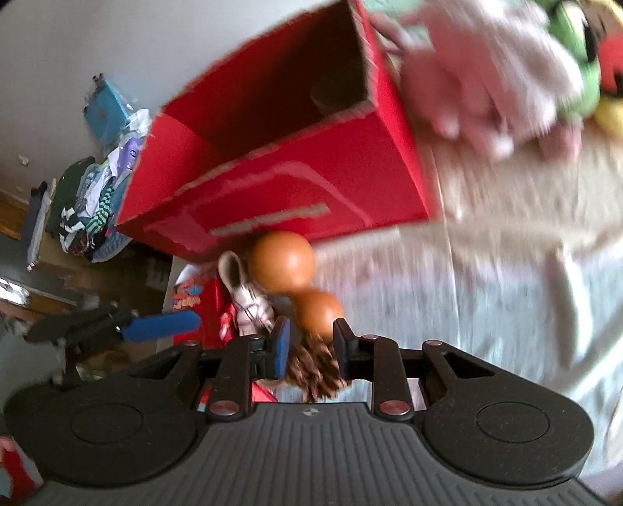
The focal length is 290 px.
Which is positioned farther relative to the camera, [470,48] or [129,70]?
[129,70]

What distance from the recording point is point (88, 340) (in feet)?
0.499

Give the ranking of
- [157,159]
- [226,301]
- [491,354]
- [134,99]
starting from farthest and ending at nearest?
[134,99], [157,159], [226,301], [491,354]

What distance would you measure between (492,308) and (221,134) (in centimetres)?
37.0

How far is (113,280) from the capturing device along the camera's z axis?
3.479 ft

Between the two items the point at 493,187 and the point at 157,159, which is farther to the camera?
the point at 157,159

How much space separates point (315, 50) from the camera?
0.234m

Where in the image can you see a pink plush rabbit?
(478, 82)

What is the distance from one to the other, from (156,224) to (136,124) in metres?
0.733

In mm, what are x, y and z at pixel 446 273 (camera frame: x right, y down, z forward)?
(94, 15, 188)

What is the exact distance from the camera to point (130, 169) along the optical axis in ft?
2.132

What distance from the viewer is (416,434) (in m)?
0.047

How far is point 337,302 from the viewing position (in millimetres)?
210

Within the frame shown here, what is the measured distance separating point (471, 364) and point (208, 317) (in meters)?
0.225

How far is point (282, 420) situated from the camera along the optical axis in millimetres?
53

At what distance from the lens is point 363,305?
0.215 meters

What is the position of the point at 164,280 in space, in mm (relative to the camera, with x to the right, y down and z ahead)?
(-717, 134, 1282)

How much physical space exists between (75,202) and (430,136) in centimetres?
84.8
